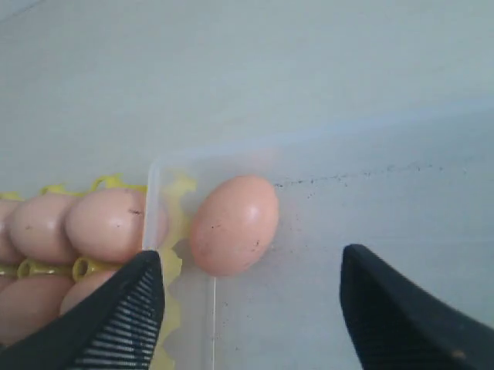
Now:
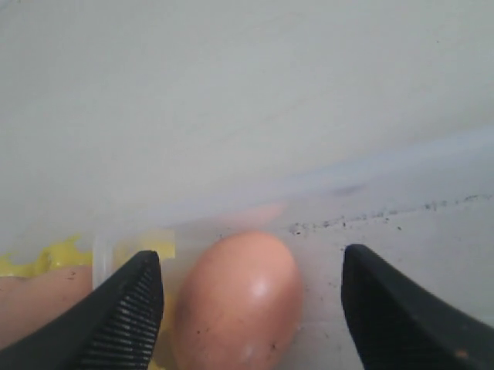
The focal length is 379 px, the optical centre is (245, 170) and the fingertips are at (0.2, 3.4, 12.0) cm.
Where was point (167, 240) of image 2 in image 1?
[192, 177]
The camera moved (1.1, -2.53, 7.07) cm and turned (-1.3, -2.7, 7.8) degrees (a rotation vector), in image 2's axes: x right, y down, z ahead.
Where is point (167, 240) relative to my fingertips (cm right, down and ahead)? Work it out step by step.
Same point in image 1: (192, 177)
Lens distortion: small
With the camera's turn undone = (192, 177) rotated by (1.3, 2.7, -7.8) degrees = (211, 174)
Disparity in y = 174 - 240 = -66 px
Pixels from centre = 174 - 170 = 4 px
Depth = (focal length · move down - pixels from centre · move ahead) / disparity = (379 · (-2.53) - 4 · 7.07) / (-66) = (-958.87 - 28.28) / (-66) = -987.15 / (-66) = 15.0 cm
Right of the camera = (x - centre x) · depth / focal length = (167 - 245) · 15.0 / 379 = -3.1 cm
Down from the camera = (y - centre y) · depth / focal length = (240 - 170) · 15.0 / 379 = 2.8 cm
Offset = (right, down, depth) - fingertips = (-3.1, 2.8, 15.0) - (0.2, 3.4, 12.0) = (-3.3, -0.6, 3.0) cm
Between the fingers? no
